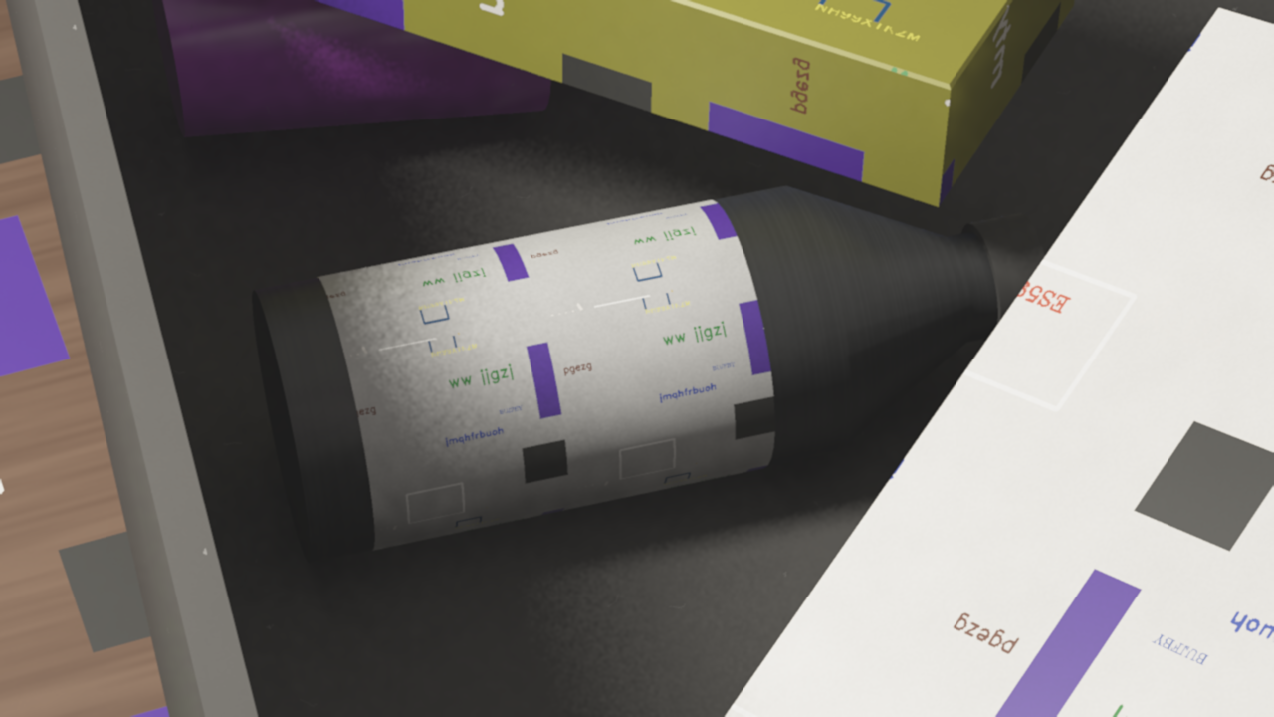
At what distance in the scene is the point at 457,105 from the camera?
91.7 cm

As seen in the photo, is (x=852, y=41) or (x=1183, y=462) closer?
(x=1183, y=462)

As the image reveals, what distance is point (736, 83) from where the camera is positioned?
817mm

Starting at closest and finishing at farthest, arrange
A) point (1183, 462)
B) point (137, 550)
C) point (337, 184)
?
1. point (1183, 462)
2. point (137, 550)
3. point (337, 184)

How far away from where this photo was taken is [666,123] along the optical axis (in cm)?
94.2

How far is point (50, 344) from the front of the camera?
2.919 feet

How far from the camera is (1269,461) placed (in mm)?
719

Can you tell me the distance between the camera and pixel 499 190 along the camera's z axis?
3.031ft

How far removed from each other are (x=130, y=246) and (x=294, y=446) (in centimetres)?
13.6

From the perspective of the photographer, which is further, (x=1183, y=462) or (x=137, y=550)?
(x=137, y=550)

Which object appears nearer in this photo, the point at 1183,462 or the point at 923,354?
the point at 1183,462

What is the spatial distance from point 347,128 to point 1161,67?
221 millimetres

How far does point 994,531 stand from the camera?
73.9cm

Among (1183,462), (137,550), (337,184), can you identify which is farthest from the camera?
(337,184)

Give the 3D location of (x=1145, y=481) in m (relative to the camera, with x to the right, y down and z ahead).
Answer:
(0.105, 0.026, 0.729)

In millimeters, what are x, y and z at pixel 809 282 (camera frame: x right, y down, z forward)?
(40, -17, 807)

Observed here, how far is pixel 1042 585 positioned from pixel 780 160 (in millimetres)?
231

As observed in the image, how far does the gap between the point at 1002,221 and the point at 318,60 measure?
0.183 m

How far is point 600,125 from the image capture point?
3.090ft

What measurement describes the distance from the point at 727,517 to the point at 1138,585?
0.478 feet

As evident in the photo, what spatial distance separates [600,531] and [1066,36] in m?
0.223

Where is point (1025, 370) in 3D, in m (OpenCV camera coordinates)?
(0.084, 0.003, 0.759)

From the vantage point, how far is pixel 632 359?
31.42 inches
